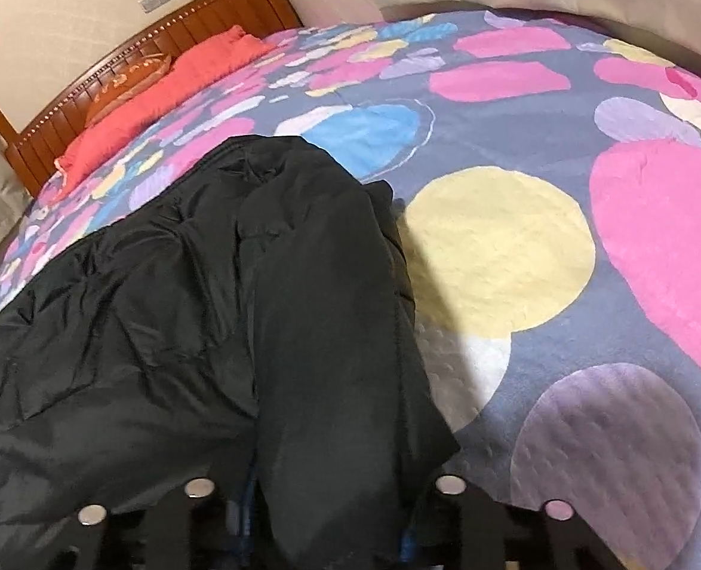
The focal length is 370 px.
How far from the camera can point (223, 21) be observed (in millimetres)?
1203

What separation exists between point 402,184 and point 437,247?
6.0 cm

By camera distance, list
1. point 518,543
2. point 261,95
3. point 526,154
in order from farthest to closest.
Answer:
point 261,95, point 526,154, point 518,543

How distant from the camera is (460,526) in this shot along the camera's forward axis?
6.1 cm

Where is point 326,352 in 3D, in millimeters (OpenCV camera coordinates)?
(-7, 21, 113)

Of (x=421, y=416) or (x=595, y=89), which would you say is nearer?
(x=421, y=416)

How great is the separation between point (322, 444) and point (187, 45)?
66.41 inches

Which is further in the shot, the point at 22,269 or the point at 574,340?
the point at 22,269

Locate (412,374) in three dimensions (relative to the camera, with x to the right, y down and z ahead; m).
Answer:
(0.018, 0.026, 0.105)

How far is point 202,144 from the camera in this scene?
443 millimetres

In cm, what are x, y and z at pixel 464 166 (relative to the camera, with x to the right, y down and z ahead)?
(6.7, -7.0, 20.2)

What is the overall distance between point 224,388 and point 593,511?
0.145m

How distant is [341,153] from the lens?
0.269 metres

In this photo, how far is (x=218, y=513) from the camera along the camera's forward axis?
0.067 meters

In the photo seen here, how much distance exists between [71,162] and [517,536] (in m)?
1.656

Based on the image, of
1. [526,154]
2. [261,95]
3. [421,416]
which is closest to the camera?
[421,416]

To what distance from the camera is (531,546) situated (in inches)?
2.27

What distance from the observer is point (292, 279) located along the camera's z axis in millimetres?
137

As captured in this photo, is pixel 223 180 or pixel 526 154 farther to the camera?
pixel 223 180

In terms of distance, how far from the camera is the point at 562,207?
156 mm

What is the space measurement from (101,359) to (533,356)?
19.9 cm

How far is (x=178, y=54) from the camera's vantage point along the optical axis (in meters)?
1.211

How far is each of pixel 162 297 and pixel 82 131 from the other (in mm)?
1650
